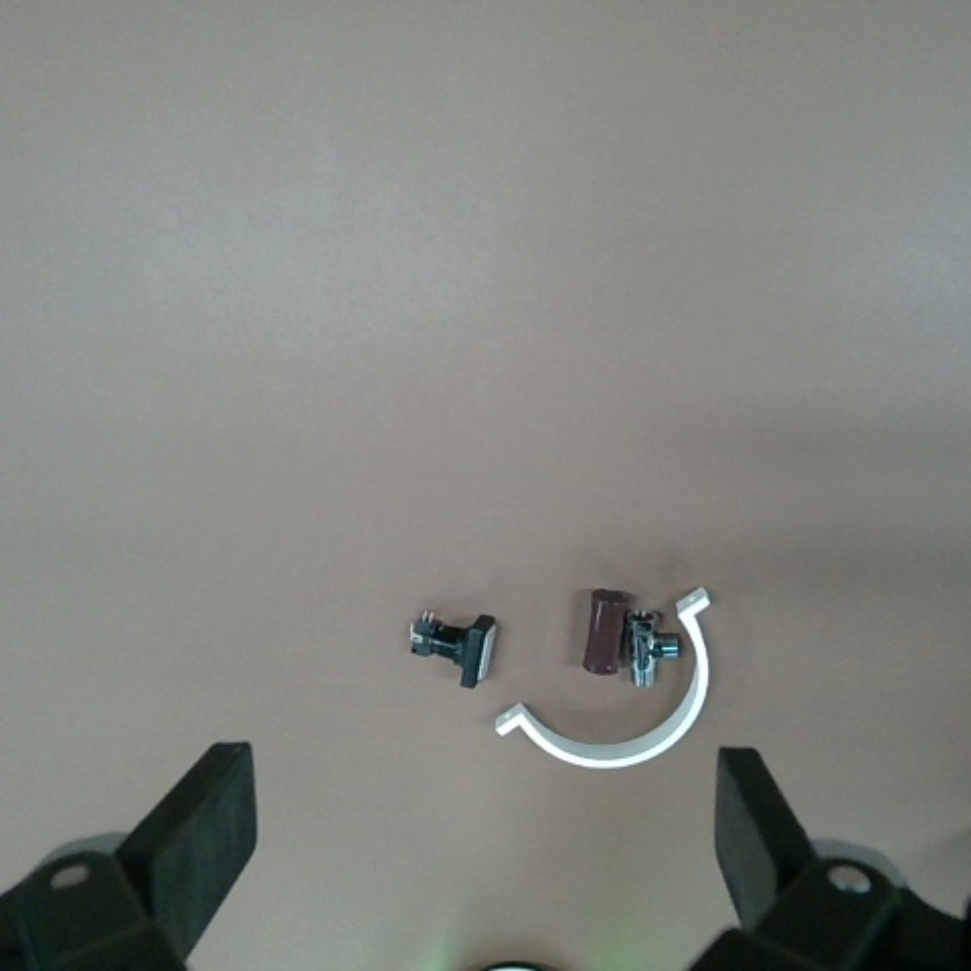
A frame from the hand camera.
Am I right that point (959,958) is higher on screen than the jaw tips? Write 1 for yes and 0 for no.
0

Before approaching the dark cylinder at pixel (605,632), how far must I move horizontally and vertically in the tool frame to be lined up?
right 64 mm; down 82 mm

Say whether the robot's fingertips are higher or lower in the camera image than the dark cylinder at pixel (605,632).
lower

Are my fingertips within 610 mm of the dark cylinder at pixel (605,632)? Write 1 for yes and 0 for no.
1

